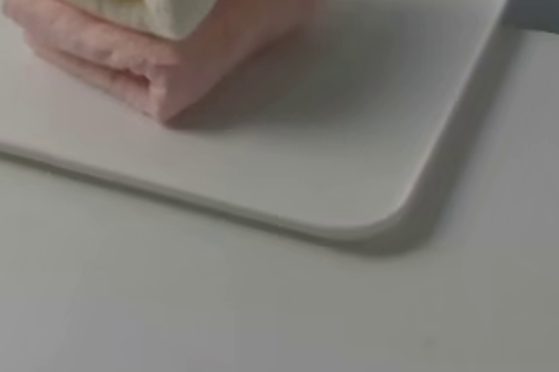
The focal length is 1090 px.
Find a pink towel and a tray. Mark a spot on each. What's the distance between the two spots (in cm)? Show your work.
Pink towel: pixel (272, 0), depth ≈ 57.3 cm
Tray: pixel (315, 143), depth ≈ 55.2 cm
Difference in the image plane ≈ 8.0 cm
Depth difference = 57.3 − 55.2 = 2.1 cm
Straight-line distance = √(difference in the image plane² + depth difference²) = √(8.0² + 2.1²) = 8.3 cm
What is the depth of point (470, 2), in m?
0.63
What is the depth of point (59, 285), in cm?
48.6
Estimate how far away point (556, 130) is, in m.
0.56
